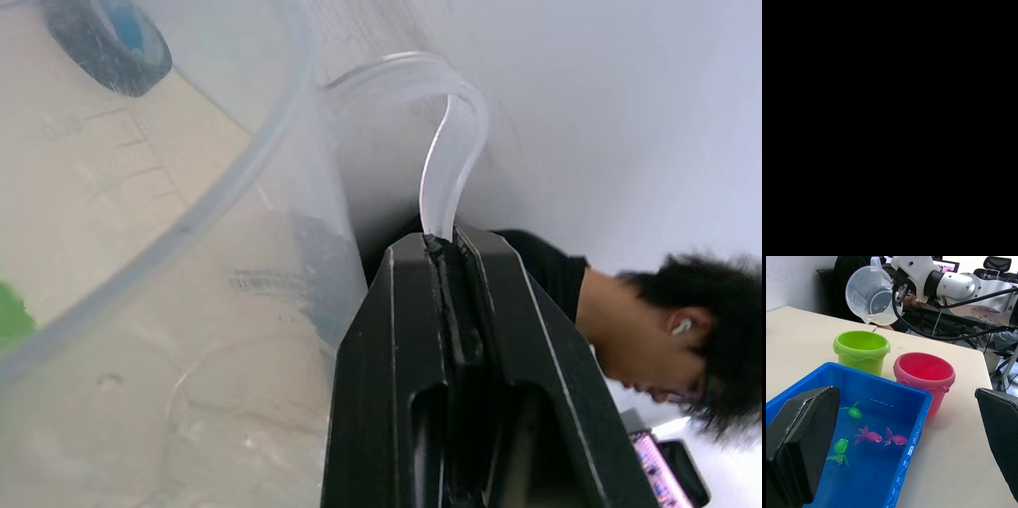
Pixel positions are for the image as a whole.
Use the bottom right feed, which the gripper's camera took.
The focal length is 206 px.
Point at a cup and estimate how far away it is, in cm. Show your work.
Pixel: (870, 297)
Opposite edges: (865, 266), (873, 323)
Size in pixels = √((873 - 865)² + (323 - 266)²) = 58 px
Physical size ≈ 10.1 cm
Depth = focal length · physical size / size in pixels = 206 · 10.1 / 58 = 35.9 cm
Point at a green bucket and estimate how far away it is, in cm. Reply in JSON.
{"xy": [862, 350], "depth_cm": 35.6}
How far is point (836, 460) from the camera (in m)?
0.25
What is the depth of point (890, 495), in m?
0.17
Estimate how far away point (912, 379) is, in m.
0.31
